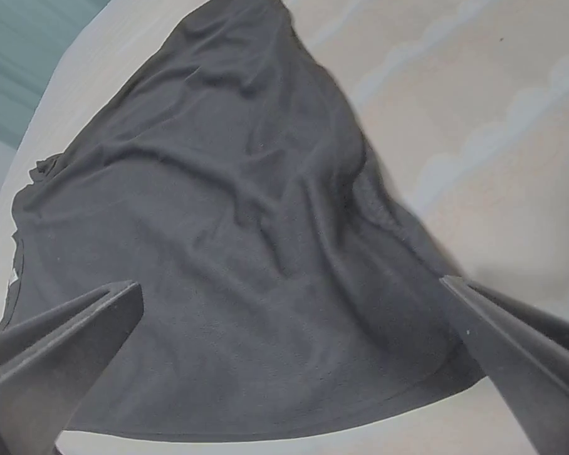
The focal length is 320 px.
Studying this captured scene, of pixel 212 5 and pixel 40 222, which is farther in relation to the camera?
pixel 40 222

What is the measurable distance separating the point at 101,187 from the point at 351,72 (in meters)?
0.31

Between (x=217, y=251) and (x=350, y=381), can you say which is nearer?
(x=350, y=381)

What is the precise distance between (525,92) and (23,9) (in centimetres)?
213.4

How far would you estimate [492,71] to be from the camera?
13.6 cm

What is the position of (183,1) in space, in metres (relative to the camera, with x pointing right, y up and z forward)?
(-0.172, 0.361, 0.431)

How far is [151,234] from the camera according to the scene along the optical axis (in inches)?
10.16

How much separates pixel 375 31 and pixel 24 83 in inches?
93.16

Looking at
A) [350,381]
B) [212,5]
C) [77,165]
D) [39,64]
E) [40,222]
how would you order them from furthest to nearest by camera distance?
[39,64], [40,222], [77,165], [212,5], [350,381]

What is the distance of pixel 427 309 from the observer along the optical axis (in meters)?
0.13

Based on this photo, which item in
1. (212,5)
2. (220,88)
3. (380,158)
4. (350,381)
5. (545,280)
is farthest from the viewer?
(212,5)

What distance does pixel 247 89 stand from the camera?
0.24 metres

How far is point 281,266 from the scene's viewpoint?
0.583 ft

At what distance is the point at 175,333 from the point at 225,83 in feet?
0.66

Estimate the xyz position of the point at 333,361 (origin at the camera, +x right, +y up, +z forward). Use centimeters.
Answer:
(2.1, -6.1, 14.8)

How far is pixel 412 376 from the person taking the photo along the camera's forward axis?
0.419 ft

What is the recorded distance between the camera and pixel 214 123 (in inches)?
10.01

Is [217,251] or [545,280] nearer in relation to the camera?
[545,280]

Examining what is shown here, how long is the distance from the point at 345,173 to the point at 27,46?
2.19 metres

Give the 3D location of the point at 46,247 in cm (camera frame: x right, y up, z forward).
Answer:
(-32.9, -4.7, 40.3)

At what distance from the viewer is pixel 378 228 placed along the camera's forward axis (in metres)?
0.15

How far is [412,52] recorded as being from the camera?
16.7cm
